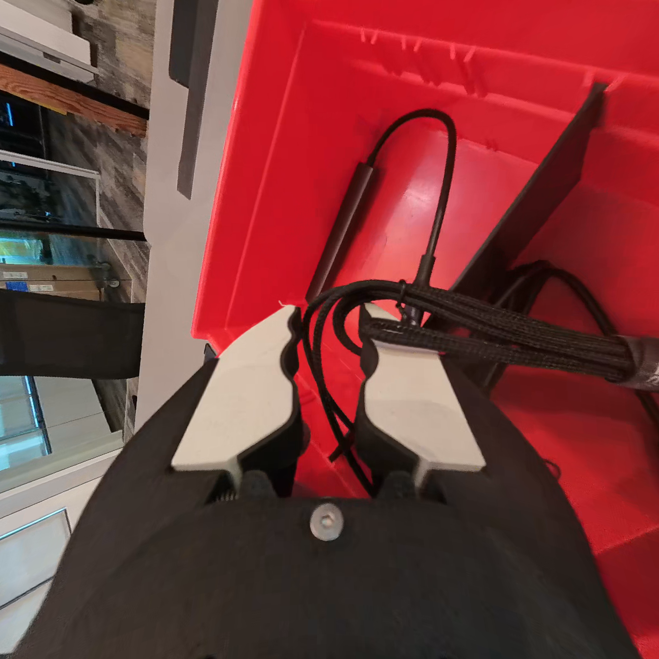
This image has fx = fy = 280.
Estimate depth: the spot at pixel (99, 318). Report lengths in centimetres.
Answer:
80.6 cm
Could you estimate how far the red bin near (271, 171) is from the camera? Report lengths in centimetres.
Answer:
17.7 cm
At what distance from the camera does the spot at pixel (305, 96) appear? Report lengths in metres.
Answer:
0.160 m
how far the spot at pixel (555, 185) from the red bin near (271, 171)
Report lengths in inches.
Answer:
5.9 in
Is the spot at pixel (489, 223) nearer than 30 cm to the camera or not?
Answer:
Yes
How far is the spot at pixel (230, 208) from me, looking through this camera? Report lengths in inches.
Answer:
7.0 in
